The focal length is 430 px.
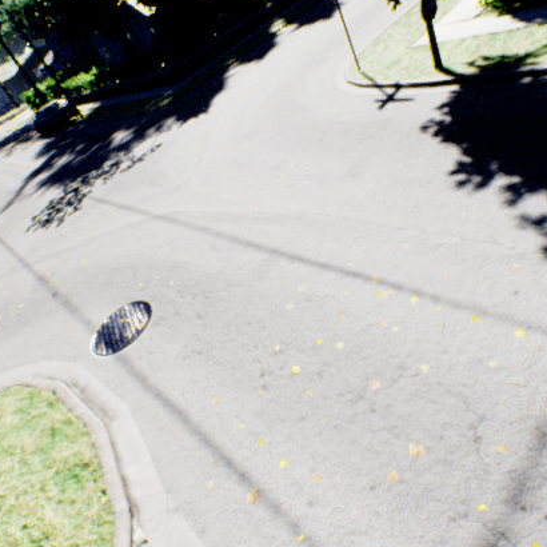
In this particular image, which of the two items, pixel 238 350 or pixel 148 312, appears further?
pixel 148 312

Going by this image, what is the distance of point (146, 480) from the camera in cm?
491

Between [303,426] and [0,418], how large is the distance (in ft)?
16.3

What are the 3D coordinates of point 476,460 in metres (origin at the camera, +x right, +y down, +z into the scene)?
(1.62, 1.47, 3.72)

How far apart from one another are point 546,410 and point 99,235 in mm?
9740

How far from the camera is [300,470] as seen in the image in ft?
14.0

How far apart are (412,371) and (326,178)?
445cm

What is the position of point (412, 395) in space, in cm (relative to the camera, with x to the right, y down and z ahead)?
(132, 113, 432)

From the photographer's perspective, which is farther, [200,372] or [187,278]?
[187,278]

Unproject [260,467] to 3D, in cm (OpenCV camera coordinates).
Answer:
(-14, 186, 446)

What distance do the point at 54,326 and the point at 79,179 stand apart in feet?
30.0

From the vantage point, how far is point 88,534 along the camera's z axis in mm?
4654

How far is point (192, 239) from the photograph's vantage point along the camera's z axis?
8376 mm

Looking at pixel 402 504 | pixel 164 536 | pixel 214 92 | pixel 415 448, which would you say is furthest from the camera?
pixel 214 92

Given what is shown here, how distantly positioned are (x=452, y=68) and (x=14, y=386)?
1037 centimetres

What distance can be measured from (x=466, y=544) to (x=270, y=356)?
2.62 metres

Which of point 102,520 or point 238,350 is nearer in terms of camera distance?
point 102,520

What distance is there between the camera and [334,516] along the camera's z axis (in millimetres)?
3886

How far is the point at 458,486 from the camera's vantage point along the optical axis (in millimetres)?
3659

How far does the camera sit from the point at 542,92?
7006mm

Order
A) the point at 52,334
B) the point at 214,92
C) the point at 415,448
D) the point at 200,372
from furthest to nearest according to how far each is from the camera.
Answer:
the point at 214,92 → the point at 52,334 → the point at 200,372 → the point at 415,448

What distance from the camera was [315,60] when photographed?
14.0 meters

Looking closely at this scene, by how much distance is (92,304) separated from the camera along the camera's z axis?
26.8 ft
